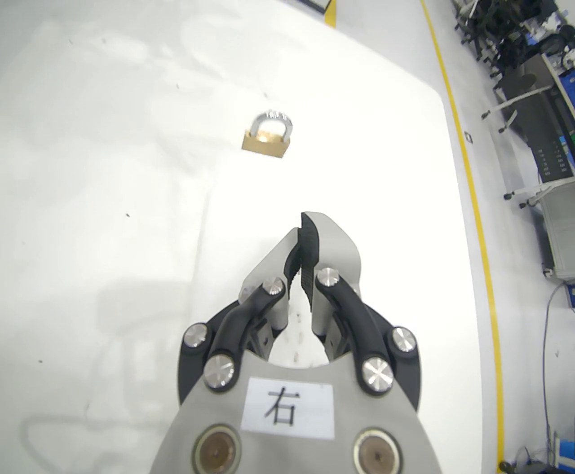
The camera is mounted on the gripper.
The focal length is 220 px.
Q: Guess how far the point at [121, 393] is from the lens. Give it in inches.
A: Approximately 5.4 in.
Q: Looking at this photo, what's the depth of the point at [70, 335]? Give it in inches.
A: Approximately 5.4 in.
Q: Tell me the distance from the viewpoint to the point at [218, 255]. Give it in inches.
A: Approximately 7.5 in.
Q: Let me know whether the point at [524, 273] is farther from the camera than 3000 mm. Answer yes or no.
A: No.
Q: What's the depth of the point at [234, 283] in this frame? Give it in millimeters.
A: Approximately 188 mm.
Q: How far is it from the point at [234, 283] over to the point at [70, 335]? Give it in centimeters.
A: Approximately 12.5 cm.
